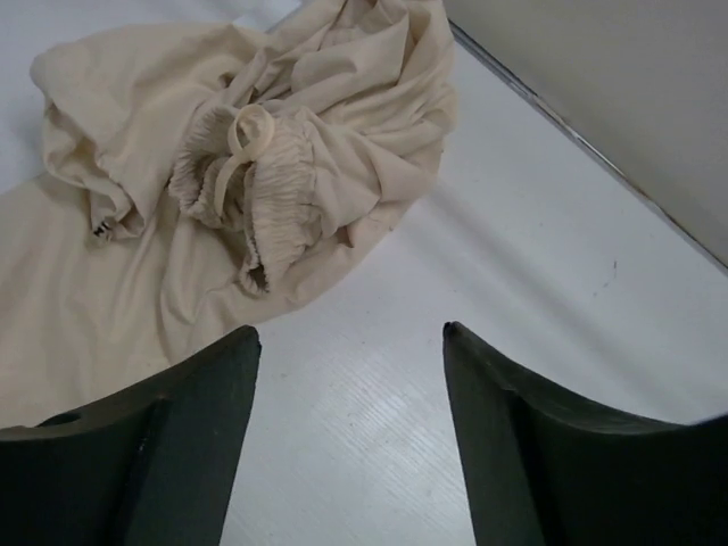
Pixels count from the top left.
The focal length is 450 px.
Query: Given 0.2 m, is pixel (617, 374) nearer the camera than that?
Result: Nope.
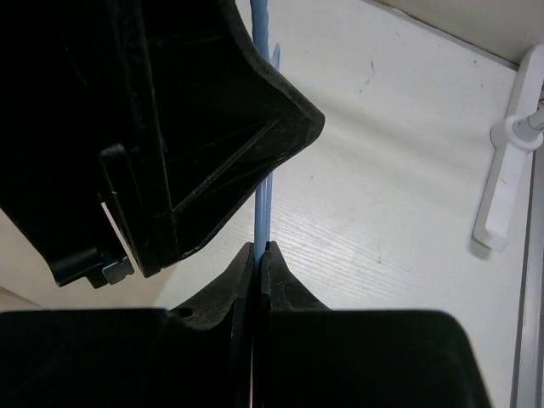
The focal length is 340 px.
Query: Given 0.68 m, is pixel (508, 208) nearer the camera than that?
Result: Yep.
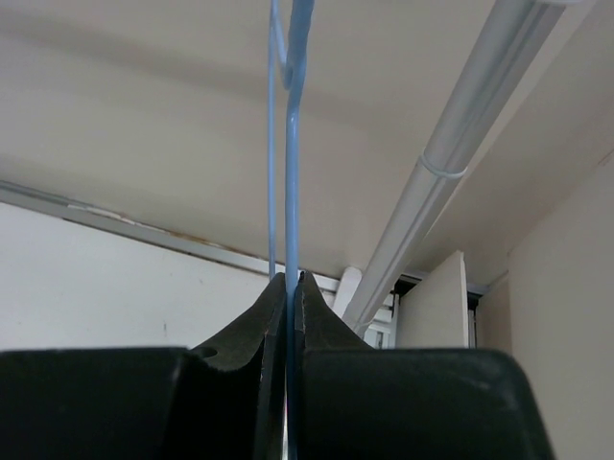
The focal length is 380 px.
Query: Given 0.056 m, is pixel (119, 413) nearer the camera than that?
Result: Yep.
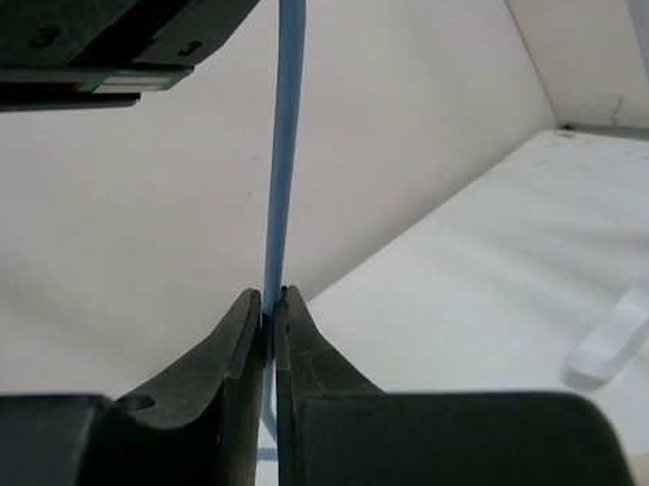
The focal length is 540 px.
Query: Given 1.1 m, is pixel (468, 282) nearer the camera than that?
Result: Yep.
